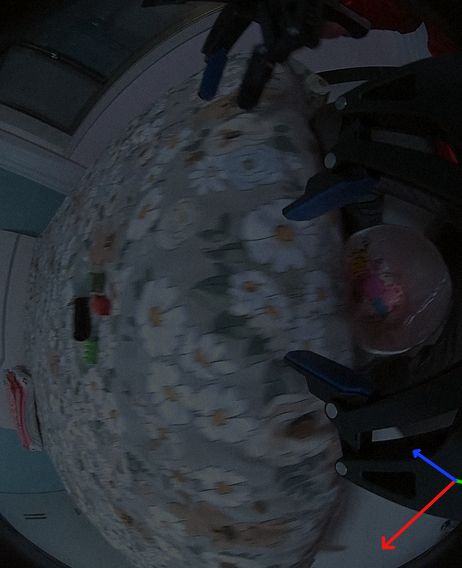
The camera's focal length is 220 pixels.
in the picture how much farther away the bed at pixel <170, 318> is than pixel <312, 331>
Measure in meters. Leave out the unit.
0.029

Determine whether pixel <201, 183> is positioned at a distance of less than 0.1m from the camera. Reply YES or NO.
NO

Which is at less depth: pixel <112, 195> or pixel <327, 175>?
pixel <327, 175>

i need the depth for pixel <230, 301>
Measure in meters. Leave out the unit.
0.185

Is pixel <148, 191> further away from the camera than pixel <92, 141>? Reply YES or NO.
NO

